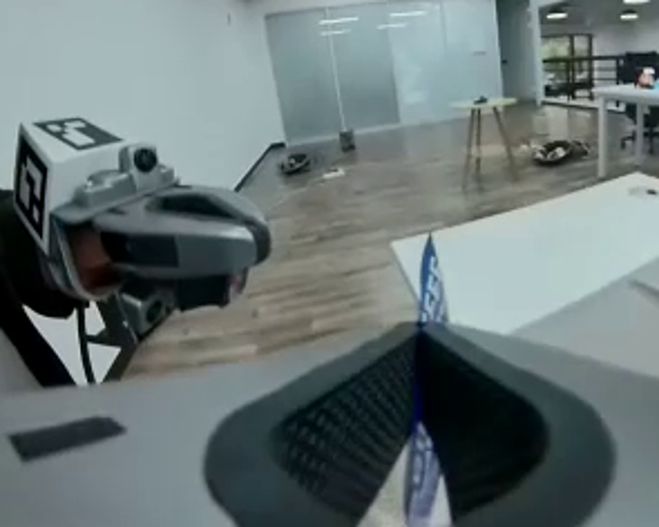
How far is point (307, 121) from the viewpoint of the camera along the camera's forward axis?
5.40 meters

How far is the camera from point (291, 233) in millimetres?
2551

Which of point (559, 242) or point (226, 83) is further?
point (226, 83)

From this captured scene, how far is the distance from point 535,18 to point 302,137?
4664 mm

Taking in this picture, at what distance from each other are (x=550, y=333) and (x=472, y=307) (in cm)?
17.8

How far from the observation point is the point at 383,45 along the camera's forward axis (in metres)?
4.74

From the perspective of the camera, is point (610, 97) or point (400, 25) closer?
point (610, 97)

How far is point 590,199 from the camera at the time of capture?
512 millimetres

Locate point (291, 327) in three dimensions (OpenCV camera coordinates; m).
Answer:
(-0.177, 0.294, 1.663)

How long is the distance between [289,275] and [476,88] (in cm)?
502.6

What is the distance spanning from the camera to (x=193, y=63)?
2.63 m

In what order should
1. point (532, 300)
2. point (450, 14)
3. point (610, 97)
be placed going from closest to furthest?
point (532, 300)
point (610, 97)
point (450, 14)

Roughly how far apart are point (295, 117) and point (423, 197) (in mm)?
3571

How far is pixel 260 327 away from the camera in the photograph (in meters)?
1.71

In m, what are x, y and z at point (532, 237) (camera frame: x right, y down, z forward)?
(0.319, -0.026, 0.478)

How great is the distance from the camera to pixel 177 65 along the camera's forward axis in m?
2.36

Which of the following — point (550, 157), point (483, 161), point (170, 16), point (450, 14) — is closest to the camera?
point (170, 16)

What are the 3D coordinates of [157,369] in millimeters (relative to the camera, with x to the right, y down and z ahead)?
(-779, 500, 1583)

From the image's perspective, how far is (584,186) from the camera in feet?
6.76

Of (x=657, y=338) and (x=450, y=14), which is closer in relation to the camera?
(x=657, y=338)

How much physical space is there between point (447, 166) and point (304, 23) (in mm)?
3611

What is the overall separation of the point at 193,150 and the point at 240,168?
47.18 inches

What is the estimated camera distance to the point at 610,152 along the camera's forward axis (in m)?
2.37
